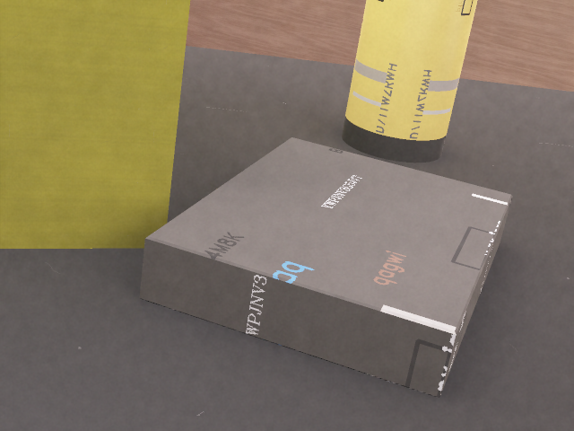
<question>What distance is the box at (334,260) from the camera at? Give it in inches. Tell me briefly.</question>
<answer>Looks like 13.3 inches.</answer>
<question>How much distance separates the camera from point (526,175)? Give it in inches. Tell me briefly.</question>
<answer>About 22.2 inches from the camera.</answer>
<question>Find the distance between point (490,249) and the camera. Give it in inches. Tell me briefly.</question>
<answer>The camera is 14.6 inches from point (490,249).</answer>
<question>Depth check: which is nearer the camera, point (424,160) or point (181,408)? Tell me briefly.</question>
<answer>Point (181,408) is closest.</answer>
